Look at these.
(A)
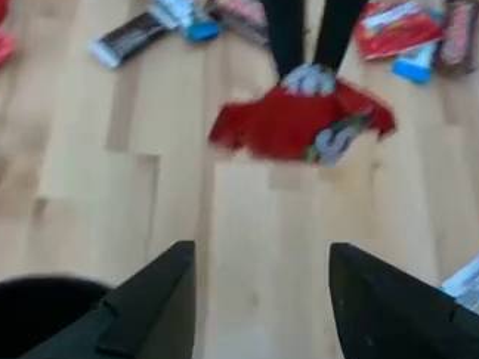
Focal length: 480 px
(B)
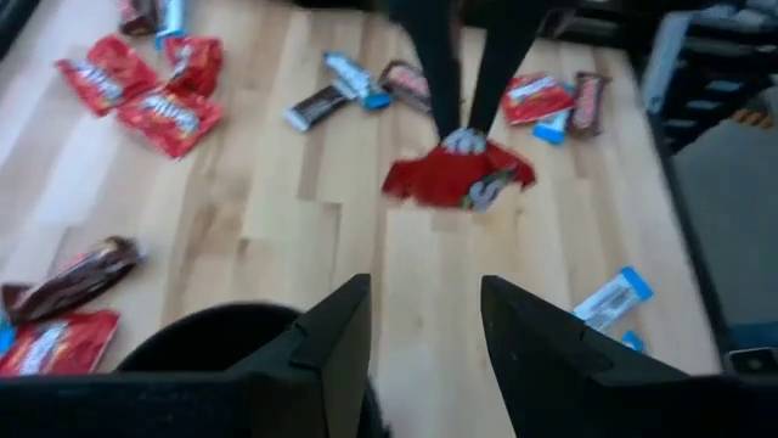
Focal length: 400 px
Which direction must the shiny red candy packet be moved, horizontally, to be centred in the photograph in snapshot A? left
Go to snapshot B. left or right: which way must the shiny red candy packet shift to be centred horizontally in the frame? left
